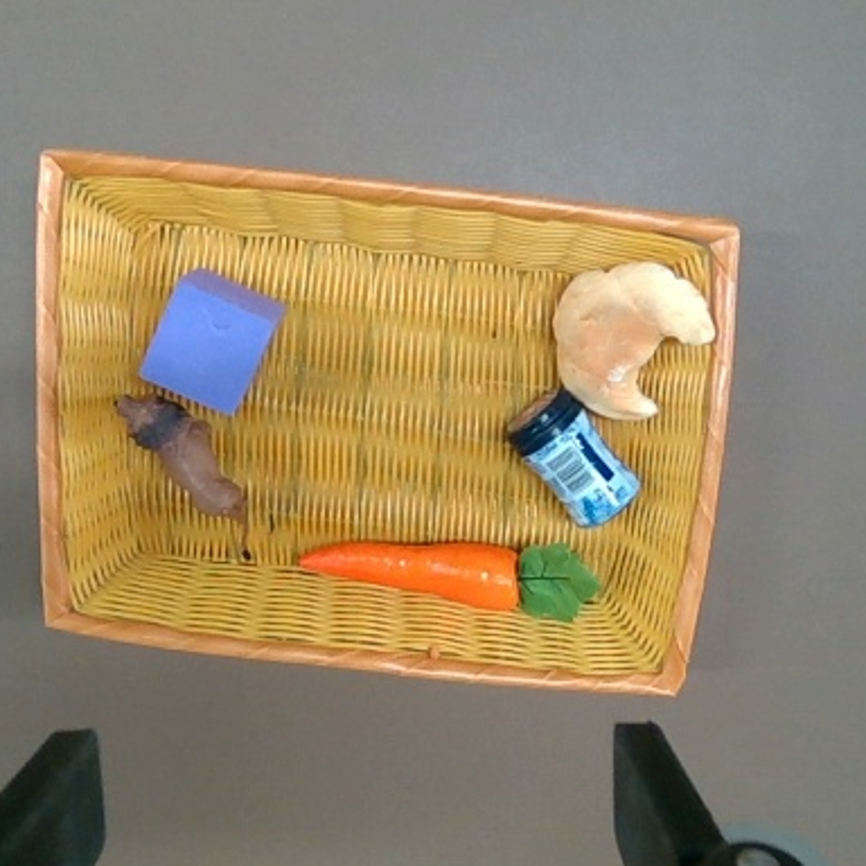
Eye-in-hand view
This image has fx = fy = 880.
- I'd like the distance from the camera to the yellow basket at pixel [368, 186]. Tell me briefly.
- Its depth is about 47.9 cm.
- In the wrist camera, up or down from the end effector centerline, how far is the yellow basket at pixel [368, 186]? Tell me briefly.
- The yellow basket at pixel [368, 186] is 15.1 cm up.
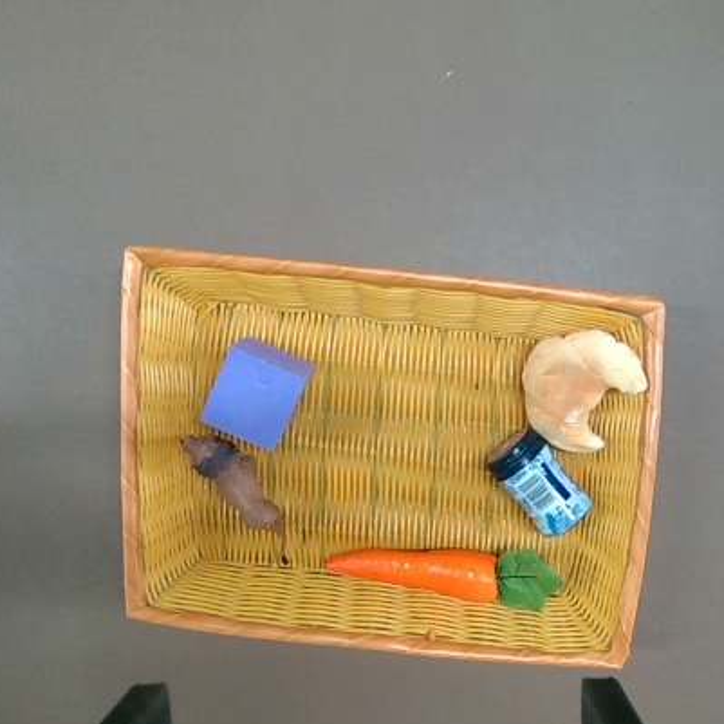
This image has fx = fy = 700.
- I'd like the distance from the camera to the orange toy carrot at pixel [421, 571]. Tell me briefly.
- Its depth is about 56.9 cm.
- In the wrist camera, up or down from the end effector centerline, how far is the purple cube at pixel [255, 390]? Tell me briefly.
- The purple cube at pixel [255, 390] is 5.2 cm up.
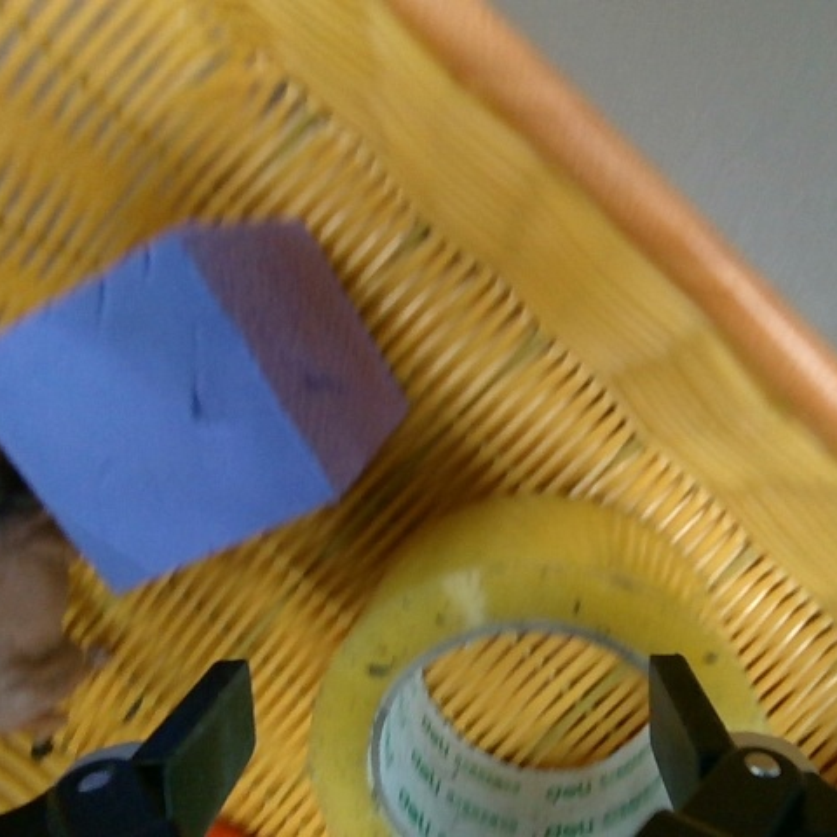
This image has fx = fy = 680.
- I'd like the distance from the camera to the tape. Tell me briefly.
- Its depth is about 20.5 cm.
- In the wrist camera, up or down from the end effector centerline, how far is the tape? Tell me briefly.
- The tape is 2.5 cm down.
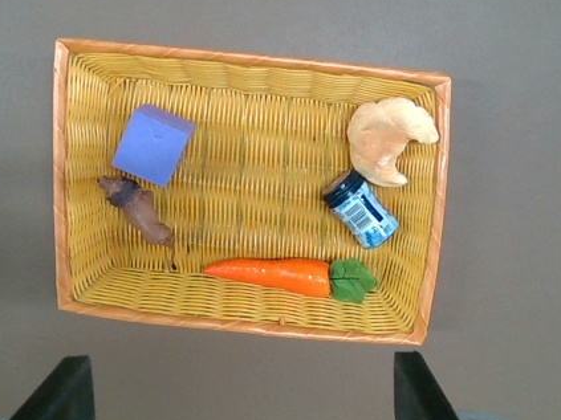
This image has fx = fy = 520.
- I'd like the distance from the camera to the yellow tray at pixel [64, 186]. Tell me briefly.
- Its depth is about 51.5 cm.
- In the wrist camera, up or down from the end effector centerline, how far is the yellow tray? Tell me briefly.
- The yellow tray is 0.7 cm up.
